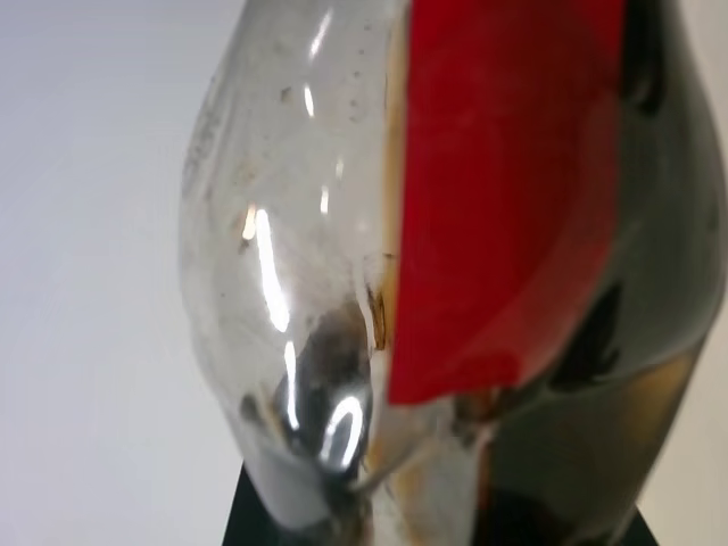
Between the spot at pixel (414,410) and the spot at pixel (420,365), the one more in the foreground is the spot at pixel (414,410).
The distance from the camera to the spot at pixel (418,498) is three inches.
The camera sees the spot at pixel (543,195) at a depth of five inches.
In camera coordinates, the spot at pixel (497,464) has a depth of three inches.
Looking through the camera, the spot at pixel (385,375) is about four inches away.
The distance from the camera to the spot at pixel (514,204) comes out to five inches.
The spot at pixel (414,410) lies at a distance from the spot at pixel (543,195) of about three inches.
